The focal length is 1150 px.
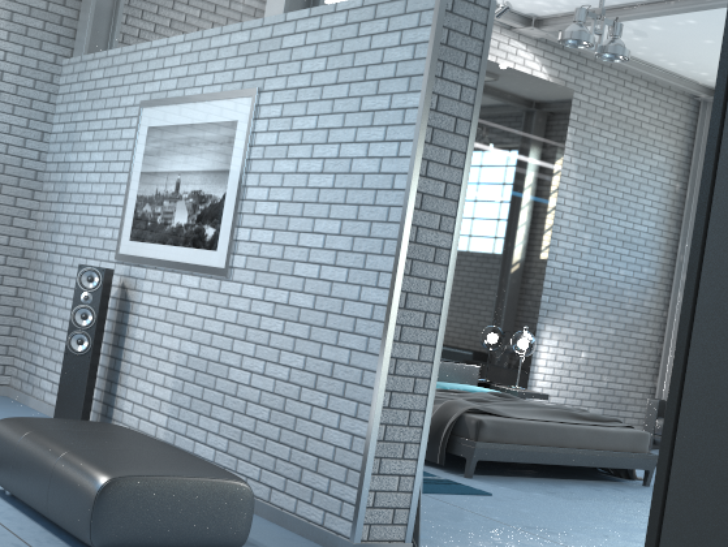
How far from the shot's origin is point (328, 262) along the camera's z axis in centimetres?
536

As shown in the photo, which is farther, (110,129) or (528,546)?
(110,129)

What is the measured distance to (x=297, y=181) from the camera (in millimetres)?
5696

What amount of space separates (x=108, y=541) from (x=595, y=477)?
561 cm

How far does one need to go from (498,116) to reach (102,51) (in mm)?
4155

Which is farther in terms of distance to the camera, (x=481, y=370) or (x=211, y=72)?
(x=481, y=370)

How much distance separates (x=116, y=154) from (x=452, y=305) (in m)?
4.09

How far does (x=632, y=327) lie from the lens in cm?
1234

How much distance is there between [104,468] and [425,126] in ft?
6.30

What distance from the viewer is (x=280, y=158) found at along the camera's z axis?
5.86 meters

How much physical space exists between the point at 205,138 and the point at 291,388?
1769mm

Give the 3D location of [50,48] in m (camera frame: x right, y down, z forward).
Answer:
(-2.28, -1.64, 8.59)

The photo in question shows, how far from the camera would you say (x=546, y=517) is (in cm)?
673

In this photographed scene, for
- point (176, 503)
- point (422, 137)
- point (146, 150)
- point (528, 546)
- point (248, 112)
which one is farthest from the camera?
point (146, 150)

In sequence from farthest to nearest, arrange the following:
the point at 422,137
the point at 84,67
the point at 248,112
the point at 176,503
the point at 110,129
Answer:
the point at 84,67 > the point at 110,129 > the point at 248,112 > the point at 422,137 > the point at 176,503

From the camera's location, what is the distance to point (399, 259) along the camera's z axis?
194 inches

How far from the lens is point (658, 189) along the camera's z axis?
12.4 m

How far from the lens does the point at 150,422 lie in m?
6.63

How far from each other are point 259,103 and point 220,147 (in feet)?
1.32

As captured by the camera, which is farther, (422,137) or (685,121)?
(685,121)

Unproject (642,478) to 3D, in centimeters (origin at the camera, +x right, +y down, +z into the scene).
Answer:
(228, 168, 931)

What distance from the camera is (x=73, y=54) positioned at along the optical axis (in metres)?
8.58

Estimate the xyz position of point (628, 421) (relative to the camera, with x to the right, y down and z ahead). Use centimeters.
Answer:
(288, 161, 1242)
